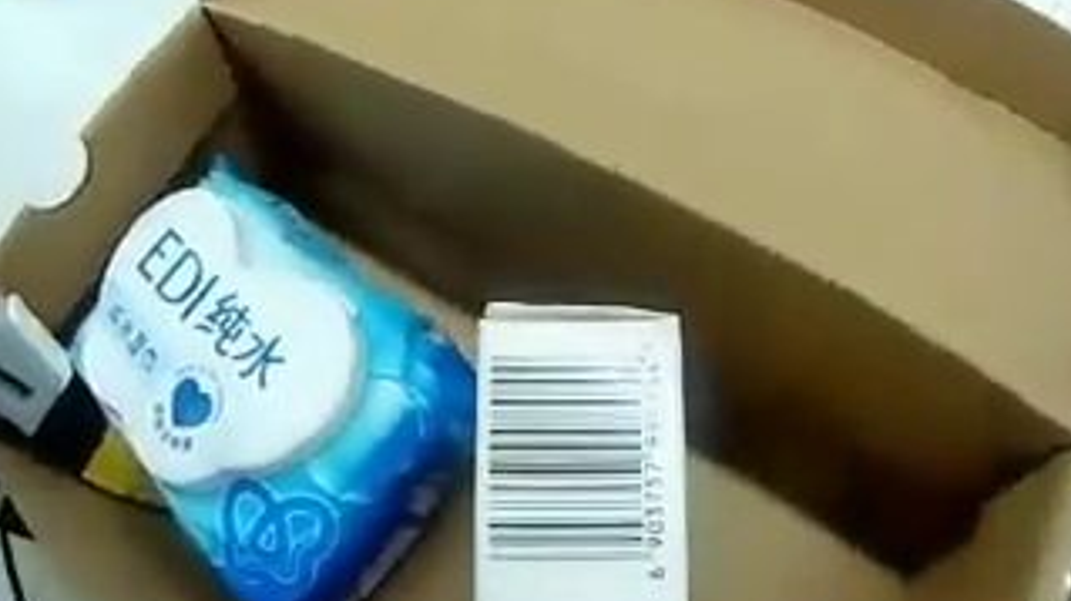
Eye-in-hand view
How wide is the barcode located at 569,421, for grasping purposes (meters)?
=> 0.023
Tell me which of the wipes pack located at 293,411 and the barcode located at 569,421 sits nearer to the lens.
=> barcode
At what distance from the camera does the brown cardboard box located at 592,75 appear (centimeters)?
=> 17.7
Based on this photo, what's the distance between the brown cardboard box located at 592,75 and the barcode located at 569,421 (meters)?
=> 0.111
